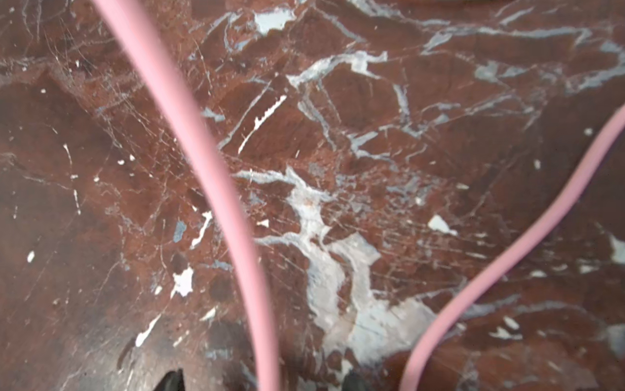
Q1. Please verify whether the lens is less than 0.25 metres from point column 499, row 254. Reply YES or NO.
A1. YES.

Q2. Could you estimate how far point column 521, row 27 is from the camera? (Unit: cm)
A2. Approximately 14.2 centimetres.

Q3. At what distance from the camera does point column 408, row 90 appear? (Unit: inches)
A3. Approximately 5.5 inches.

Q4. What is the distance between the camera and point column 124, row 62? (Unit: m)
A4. Approximately 0.171 metres.

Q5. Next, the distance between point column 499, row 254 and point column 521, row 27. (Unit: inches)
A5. Approximately 3.3 inches.

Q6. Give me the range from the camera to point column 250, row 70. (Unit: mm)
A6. Approximately 155 millimetres.

